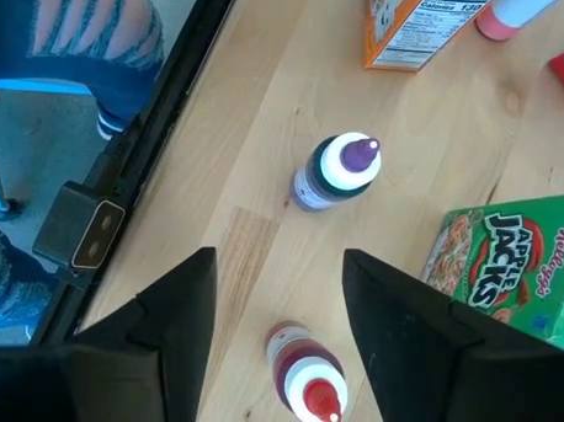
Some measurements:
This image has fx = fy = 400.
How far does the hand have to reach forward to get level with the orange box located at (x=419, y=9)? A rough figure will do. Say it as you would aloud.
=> Fifteen centimetres
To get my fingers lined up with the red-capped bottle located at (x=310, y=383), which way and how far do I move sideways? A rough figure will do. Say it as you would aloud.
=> Right: two centimetres
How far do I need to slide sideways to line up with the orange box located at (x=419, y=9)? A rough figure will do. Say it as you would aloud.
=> Right: nine centimetres
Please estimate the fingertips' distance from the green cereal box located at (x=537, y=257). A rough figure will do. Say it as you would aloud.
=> Fifteen centimetres
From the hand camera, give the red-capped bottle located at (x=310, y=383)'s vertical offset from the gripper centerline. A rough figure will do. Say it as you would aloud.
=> Down: nine centimetres
